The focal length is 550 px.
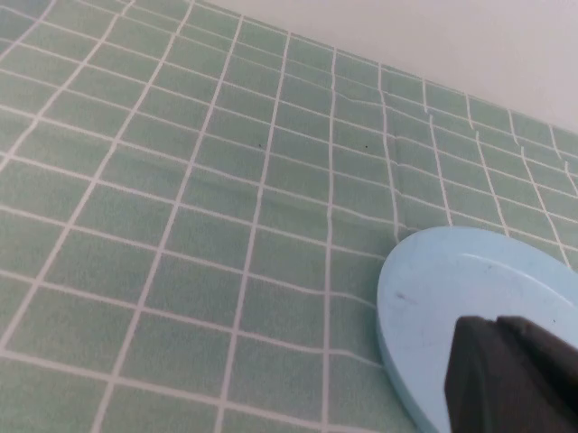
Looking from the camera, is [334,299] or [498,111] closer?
[334,299]

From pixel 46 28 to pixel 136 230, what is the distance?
0.223 meters

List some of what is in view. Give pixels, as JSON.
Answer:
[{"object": "light blue plate", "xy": [452, 298]}]

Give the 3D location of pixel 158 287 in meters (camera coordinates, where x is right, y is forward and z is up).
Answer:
(-0.061, 0.268, -0.031)

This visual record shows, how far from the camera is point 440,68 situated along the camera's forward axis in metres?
0.514

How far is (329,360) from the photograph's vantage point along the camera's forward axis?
262mm

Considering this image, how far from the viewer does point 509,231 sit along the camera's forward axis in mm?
382

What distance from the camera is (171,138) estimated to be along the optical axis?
0.365 meters

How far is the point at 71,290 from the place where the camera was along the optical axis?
0.837 feet

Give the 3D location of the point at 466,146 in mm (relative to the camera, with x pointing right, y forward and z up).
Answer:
(153, 460, 65)

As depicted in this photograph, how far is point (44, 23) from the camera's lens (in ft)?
1.394

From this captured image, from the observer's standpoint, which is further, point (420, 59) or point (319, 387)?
point (420, 59)

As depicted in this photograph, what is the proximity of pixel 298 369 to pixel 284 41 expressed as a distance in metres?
0.357

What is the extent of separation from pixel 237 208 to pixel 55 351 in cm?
13.3

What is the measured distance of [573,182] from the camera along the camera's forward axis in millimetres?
456

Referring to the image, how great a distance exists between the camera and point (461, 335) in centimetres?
10.9

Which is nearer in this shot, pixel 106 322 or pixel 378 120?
pixel 106 322

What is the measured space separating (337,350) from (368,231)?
98 millimetres
